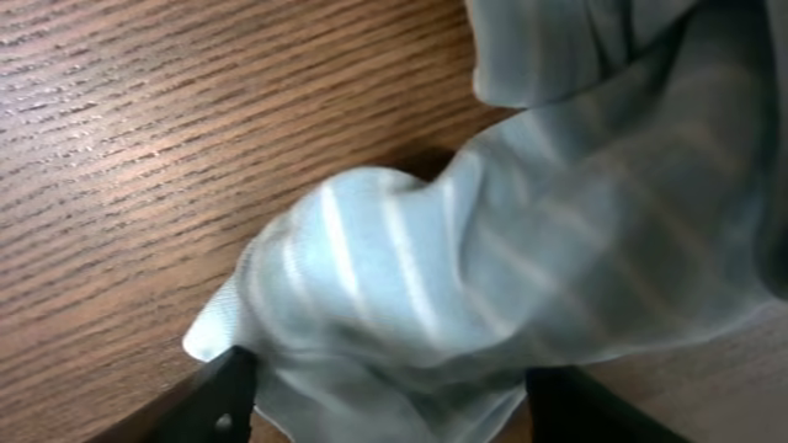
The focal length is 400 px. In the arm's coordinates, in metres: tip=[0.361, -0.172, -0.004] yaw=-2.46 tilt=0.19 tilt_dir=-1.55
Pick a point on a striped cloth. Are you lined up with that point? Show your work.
Striped cloth: pixel (573, 254)
Spot straight below the gripper: (390, 363)
Offset right in the picture ≈ 0.035 m
Offset up in the picture ≈ 0.031 m
Picture right, in the arm's axes = (cos(yaw), sin(yaw)) = (cos(-2.46), sin(-2.46)) = (-0.777, -0.630)
Picture up, in the arm's axes = (-sin(yaw), cos(yaw)) = (0.630, -0.777)
Move = offset right * picture right + offset up * picture up = 0.035 * (-0.777, -0.630) + 0.031 * (0.630, -0.777) = (-0.008, -0.046) m
Target = tip + move = (0.361, -0.172) + (-0.008, -0.046) = (0.353, -0.218) m
Length of the move = sqrt((-0.008)^2 + (-0.046)^2) = 0.047 m
Lined up (within 0.02 m)? 0.047 >= 0.02, so no
